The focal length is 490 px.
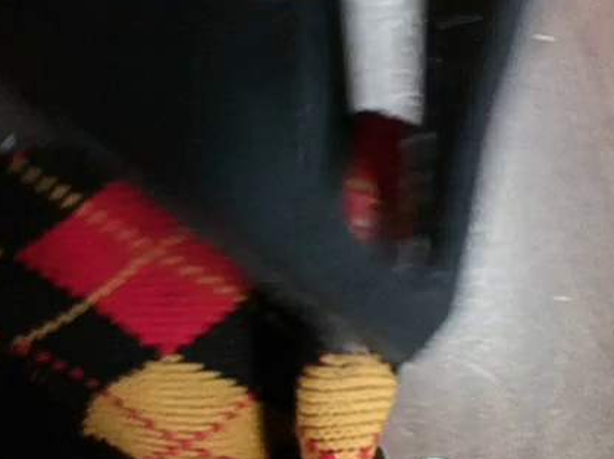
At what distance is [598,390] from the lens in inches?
4.59

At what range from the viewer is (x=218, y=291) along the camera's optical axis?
0.088m

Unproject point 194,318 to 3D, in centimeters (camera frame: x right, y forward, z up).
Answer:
(-2.0, 8.7, -1.6)

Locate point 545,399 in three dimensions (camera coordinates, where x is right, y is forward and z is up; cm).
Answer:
(6.2, 11.4, -4.5)

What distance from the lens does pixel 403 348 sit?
67 millimetres

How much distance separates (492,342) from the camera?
11.0 cm

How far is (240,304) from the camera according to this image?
88 millimetres

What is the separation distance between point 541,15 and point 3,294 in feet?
0.451

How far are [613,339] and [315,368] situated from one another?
91mm

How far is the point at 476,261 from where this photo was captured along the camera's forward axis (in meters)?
0.107

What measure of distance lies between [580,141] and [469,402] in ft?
0.230

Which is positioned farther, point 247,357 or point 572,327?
point 572,327

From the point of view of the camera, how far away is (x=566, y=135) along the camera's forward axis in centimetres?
10.7

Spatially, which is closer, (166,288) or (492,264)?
(166,288)

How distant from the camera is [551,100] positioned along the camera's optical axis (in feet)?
0.348

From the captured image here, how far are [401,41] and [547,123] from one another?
0.133 ft

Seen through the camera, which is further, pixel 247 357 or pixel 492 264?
pixel 492 264

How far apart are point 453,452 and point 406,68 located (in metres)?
0.093

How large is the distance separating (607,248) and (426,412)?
6.3 centimetres

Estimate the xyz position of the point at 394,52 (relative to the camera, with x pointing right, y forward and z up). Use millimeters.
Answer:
(18, 100, 38)

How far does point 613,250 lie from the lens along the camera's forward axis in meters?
0.113
